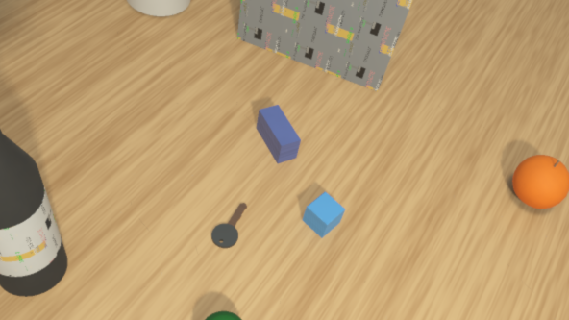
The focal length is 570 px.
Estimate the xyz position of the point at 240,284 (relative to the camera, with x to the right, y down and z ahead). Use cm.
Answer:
(-4.2, 12.1, 55.3)

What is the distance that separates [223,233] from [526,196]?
34.5 centimetres

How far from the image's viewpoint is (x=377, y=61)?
71.0 centimetres

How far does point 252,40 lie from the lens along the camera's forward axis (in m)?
0.76

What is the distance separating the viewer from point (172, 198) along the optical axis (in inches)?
23.71

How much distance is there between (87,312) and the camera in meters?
0.52

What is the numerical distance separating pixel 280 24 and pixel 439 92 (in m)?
0.23

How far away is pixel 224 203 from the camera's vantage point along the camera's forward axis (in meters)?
0.61

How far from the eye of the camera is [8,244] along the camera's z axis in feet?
1.47

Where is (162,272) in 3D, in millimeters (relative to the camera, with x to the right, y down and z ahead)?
(-115, 107, 550)

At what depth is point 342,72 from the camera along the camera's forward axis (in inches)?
29.28

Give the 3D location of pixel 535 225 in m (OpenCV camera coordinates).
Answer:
(0.294, 0.076, 0.649)

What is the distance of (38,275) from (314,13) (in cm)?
41.6

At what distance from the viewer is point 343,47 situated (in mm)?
714

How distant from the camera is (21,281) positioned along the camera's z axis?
1.623 feet
